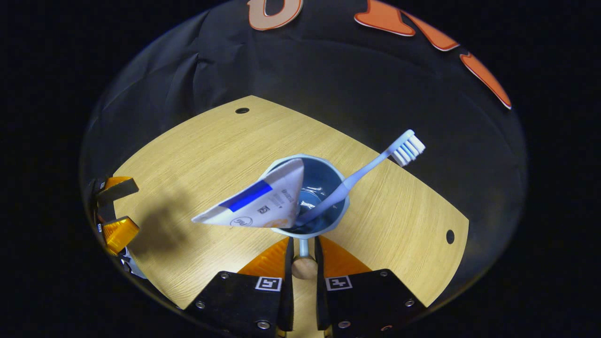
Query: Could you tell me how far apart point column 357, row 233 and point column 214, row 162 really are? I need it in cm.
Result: My estimate is 36.0 centimetres.
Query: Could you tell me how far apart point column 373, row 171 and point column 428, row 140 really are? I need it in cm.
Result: My estimate is 17.3 centimetres.
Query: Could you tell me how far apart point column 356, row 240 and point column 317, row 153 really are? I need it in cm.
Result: My estimate is 24.4 centimetres.
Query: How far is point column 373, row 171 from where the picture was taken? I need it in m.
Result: Depth: 0.347 metres.
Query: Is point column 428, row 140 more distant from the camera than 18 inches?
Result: no
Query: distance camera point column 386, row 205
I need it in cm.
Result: The depth is 28.5 centimetres.
